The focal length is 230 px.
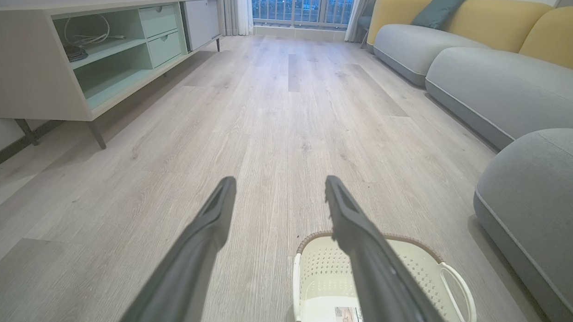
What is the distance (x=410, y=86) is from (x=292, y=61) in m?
1.163

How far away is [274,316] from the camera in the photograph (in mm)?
501

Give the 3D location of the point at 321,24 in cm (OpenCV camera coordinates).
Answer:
(57.9, -231.8, 371.3)

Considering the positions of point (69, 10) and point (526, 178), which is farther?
point (69, 10)

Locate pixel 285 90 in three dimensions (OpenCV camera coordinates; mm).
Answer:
(-13, -515, 1626)

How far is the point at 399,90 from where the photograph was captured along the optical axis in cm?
178.3

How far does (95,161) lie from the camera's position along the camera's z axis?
902 mm

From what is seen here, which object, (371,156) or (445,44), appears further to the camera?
(445,44)

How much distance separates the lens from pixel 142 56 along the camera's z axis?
1.194m

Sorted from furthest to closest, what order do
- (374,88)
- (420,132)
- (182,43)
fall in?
(374,88)
(182,43)
(420,132)

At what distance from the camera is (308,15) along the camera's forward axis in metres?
3.634

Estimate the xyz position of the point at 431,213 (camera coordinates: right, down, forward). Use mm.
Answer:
(493, 177, 760)

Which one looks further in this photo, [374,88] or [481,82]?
[374,88]

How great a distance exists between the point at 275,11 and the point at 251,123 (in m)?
3.213

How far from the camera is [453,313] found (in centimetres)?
39.7

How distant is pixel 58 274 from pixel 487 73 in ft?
6.198

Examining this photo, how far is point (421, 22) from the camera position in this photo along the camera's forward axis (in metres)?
2.371

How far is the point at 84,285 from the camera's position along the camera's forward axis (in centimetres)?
53.4

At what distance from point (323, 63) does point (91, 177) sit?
217.5 cm

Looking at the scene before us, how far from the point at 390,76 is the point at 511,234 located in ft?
6.114

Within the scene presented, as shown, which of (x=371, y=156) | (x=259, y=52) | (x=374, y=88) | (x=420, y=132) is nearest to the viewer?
(x=371, y=156)

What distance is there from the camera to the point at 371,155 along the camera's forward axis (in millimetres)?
1018

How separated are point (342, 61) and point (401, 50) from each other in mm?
634
